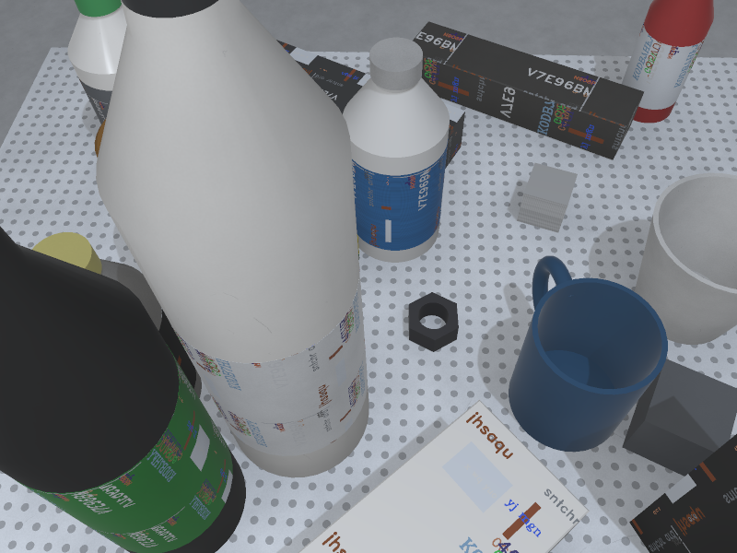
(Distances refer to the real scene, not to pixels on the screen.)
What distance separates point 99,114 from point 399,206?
242 millimetres

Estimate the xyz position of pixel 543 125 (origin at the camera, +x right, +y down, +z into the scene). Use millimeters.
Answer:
(144, -123, 544)

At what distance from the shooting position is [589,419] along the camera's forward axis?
0.36m

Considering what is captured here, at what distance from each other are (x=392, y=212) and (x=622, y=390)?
18.2 cm

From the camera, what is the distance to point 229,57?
0.601 ft

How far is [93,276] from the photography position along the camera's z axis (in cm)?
23.5

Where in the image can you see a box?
(528, 89)

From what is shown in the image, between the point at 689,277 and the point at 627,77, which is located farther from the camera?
the point at 627,77

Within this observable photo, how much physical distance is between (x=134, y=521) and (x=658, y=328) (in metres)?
0.28

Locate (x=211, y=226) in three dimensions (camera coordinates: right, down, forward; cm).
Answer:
(-4.8, -1.5, 20.2)

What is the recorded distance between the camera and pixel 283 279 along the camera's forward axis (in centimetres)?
22.8

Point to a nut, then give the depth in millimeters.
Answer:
(436,309), 452 millimeters

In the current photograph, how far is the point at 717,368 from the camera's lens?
1.416 ft

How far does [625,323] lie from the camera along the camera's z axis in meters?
0.38

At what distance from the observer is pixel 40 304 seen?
20.1cm

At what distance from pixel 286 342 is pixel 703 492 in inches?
7.85

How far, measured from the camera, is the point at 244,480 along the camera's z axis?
400mm

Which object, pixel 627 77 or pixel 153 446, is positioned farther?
pixel 627 77

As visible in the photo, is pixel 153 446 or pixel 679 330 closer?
pixel 153 446
